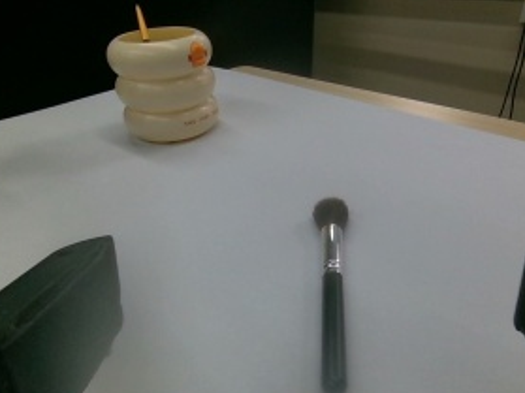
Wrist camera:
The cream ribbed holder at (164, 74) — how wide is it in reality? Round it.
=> ~9 centimeters
